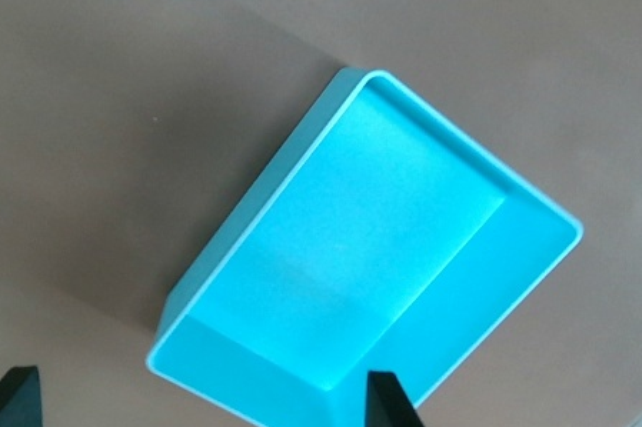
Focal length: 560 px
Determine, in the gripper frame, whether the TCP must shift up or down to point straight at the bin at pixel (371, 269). Down
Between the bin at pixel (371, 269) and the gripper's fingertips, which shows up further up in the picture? The bin at pixel (371, 269)
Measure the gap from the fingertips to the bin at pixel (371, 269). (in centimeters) Approx. 43.5 centimeters
